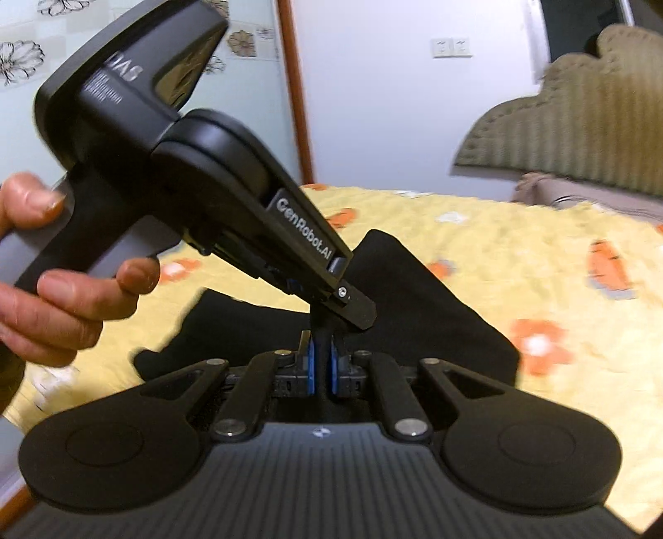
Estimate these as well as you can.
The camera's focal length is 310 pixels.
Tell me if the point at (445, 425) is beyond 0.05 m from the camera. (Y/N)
Y

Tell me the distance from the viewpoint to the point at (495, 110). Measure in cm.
102.1 cm

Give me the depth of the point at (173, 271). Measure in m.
0.532 m

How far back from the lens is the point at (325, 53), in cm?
124.0 cm

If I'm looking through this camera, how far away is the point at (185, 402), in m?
0.063 m

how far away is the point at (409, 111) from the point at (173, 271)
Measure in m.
1.196 m

